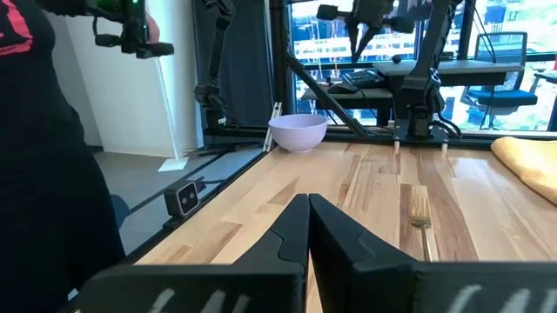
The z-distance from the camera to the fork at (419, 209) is 441 mm.
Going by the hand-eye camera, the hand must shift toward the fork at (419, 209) down.
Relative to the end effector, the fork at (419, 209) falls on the right.
